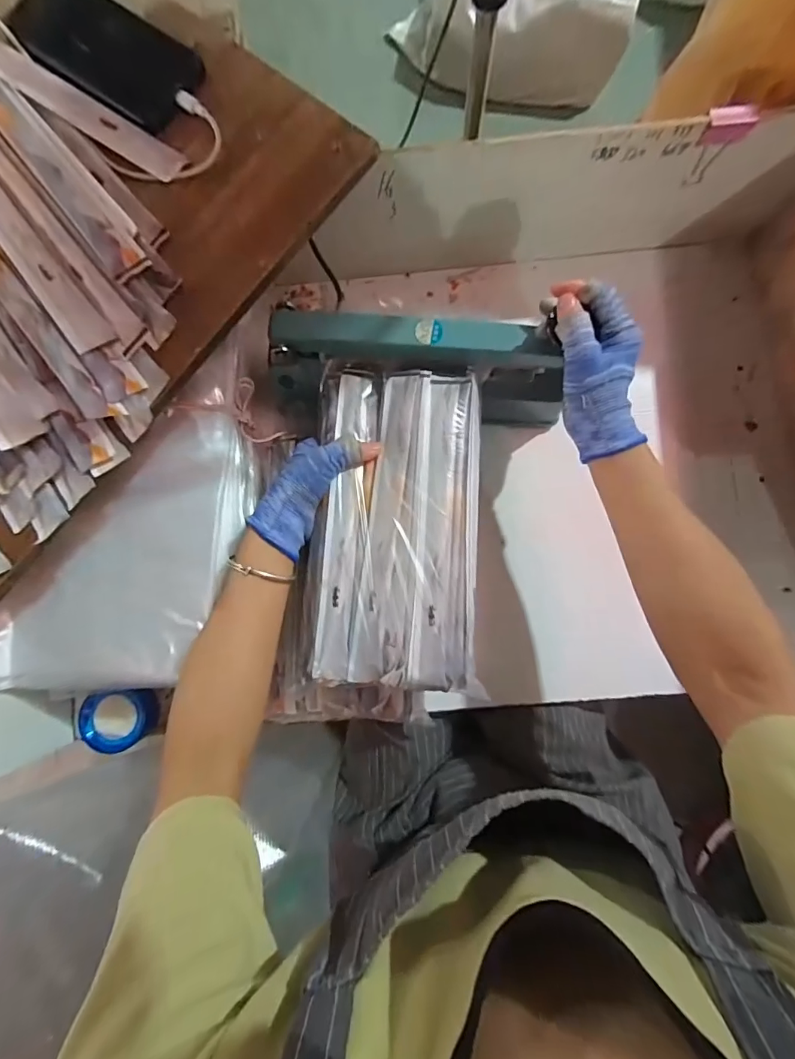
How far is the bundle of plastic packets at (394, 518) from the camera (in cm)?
38.4
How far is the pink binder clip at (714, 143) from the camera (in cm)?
39.6
